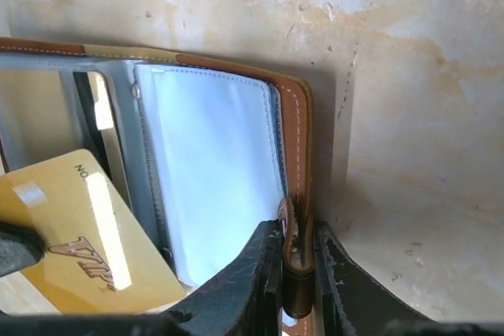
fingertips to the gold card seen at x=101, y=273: 92 millimetres
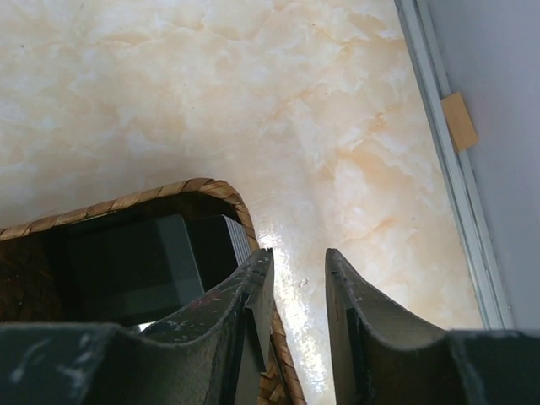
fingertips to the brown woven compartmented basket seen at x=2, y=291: 129 millimetres
